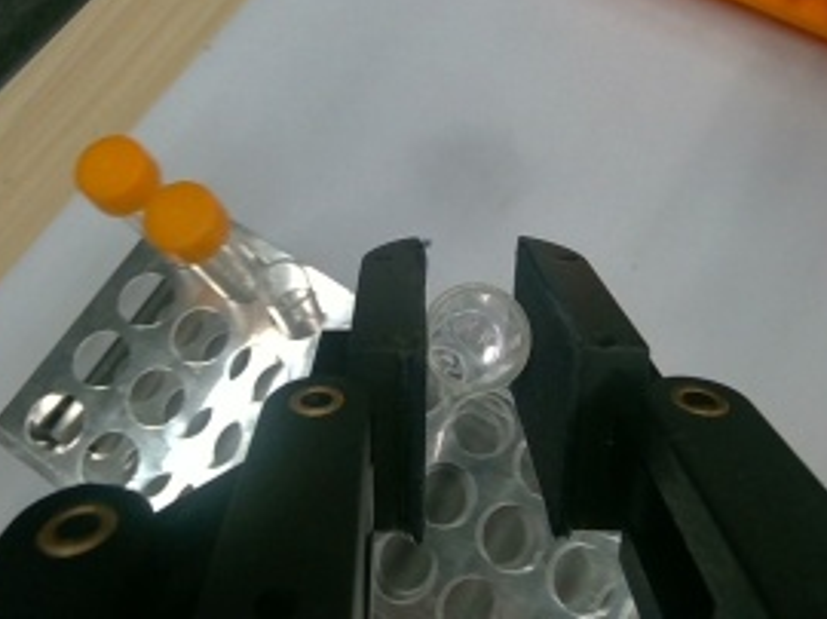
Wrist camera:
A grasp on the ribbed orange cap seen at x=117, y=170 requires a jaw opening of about 2.2 cm.
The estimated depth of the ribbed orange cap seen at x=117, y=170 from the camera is 18.2 cm.
